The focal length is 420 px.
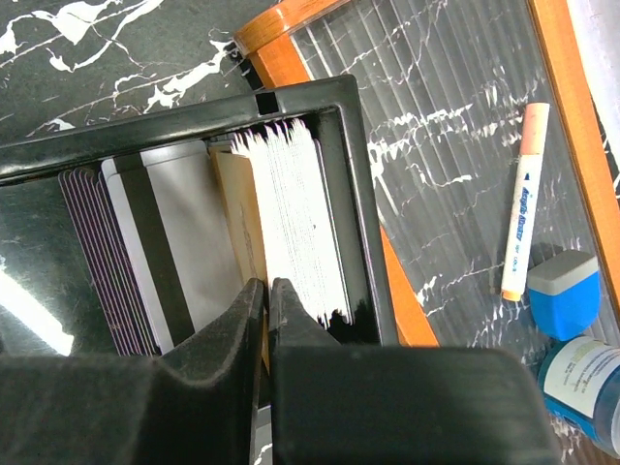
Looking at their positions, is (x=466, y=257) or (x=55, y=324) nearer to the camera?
(x=55, y=324)

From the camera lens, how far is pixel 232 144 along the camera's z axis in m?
0.163

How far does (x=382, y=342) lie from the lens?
0.184 meters

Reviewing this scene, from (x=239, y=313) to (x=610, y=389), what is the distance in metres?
0.277

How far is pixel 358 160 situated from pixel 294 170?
0.082 feet

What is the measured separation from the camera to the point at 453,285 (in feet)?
0.940

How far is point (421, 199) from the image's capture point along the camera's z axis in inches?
10.43

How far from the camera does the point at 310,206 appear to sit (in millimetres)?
172

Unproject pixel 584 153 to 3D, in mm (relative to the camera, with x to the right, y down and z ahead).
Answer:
(191, -55, 300)

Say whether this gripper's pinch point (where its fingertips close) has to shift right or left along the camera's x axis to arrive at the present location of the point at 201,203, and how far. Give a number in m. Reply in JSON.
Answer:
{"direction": "left", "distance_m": 0.034}

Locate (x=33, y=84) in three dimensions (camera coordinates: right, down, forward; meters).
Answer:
(-0.119, -0.064, 0.175)

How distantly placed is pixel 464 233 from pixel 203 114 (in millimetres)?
204

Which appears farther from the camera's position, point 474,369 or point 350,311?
point 350,311

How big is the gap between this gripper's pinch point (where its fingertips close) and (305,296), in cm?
3.6

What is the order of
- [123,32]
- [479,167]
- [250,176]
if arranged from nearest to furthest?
[250,176], [123,32], [479,167]

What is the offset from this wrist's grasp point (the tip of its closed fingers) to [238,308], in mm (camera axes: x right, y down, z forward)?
(-3, 0, -41)

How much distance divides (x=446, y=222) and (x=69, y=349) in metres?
0.224

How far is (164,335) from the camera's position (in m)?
0.182

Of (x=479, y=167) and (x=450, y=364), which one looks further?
(x=479, y=167)

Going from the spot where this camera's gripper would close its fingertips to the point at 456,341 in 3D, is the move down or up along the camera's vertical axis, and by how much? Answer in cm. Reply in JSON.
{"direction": "down", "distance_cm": 5.7}

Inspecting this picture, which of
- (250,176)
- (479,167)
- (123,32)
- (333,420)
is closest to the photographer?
(333,420)

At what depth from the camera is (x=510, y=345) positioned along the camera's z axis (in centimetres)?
31.5

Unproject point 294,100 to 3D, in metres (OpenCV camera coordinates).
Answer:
(-0.006, -0.046, 0.147)

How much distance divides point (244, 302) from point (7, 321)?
0.123 m

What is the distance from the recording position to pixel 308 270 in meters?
0.179

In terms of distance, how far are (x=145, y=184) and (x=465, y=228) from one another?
203 millimetres

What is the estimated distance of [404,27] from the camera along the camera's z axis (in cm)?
23.9
